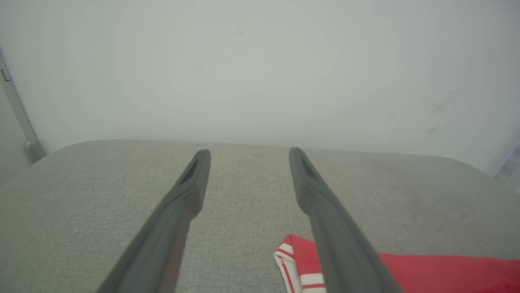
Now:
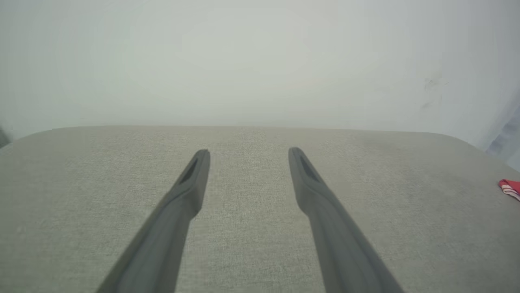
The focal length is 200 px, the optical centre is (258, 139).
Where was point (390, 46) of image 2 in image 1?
[398, 75]
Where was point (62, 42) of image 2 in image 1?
[102, 63]
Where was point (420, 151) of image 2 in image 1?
[425, 174]
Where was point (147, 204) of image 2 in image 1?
hidden
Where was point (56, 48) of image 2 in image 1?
[97, 68]
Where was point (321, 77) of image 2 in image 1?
[333, 101]
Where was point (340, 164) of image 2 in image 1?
[349, 184]
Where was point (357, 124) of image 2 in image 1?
[366, 146]
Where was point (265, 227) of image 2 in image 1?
[284, 237]
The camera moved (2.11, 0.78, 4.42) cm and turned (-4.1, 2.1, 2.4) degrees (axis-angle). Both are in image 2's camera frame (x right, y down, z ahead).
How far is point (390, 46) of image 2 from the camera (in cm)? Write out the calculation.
Same point in image 1: (398, 75)
Lens distortion: small
With the camera's turn undone = (398, 75) rotated by (4.1, -2.1, -2.4) degrees = (388, 55)
Parallax in y = 55 - 46 = 9 px, too small to triangulate
Depth by eye ≈ 58.6 cm
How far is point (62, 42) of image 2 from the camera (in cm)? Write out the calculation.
Same point in image 1: (102, 63)
Lens distortion: too large to triangulate
Depth by eye ≈ 47.8 cm
